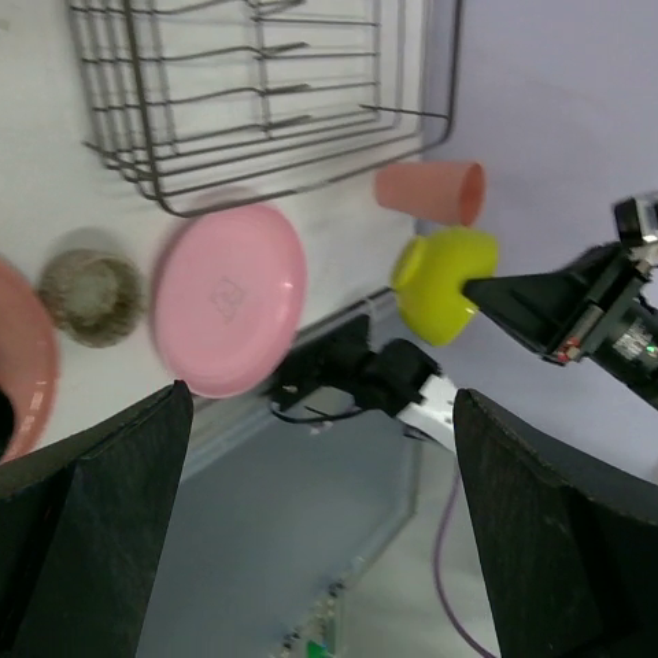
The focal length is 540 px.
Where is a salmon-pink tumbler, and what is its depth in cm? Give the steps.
Pixel: (443, 192)
Opposite edges: (376, 193), (484, 193)
Size in the image = 484 - 376 = 108 px
Physical size ≈ 14.2 cm
Distance from the camera = focal length * physical size / size in the image = 540 * 14.2 / 108 = 71.0 cm
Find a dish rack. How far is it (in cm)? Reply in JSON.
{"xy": [226, 103], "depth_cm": 48.3}
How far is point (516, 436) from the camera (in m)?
0.104
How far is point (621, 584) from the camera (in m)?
0.061
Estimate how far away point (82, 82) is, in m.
0.378
